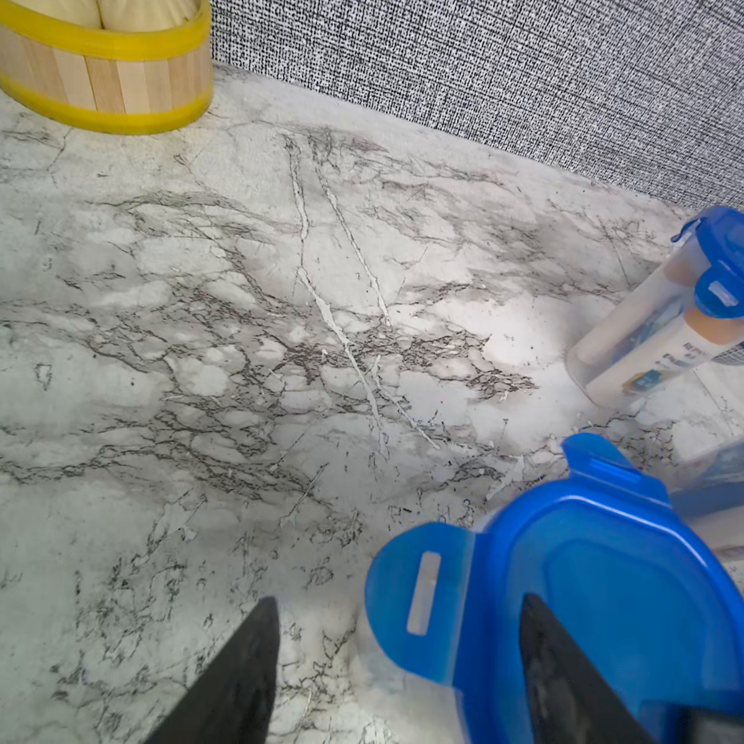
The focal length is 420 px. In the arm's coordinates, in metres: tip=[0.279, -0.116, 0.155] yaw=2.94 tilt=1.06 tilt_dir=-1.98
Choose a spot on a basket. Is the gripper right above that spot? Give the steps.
Basket: at (103, 81)
Where the gripper would land: (381, 616)
Error right in the picture ≈ -0.174 m
Error up in the picture ≈ 0.308 m
Picture right, in the arm's axes = (cos(yaw), sin(yaw)) = (cos(2.94), sin(2.94)) = (-0.980, 0.200)
Picture up, in the arm's axes = (-sin(yaw), cos(yaw)) = (-0.200, -0.980)
Move = error right * picture right + error up * picture up = -0.174 * (-0.980, 0.200) + 0.308 * (-0.200, -0.980) = (0.109, -0.337) m
Goal = tip + move = (0.279, -0.116) + (0.109, -0.337) = (0.388, -0.453) m
Distance to move = sqrt(0.109^2 + (-0.337)^2) = 0.354 m
Lined up (within 0.02 m)? 0.354 >= 0.02, so no
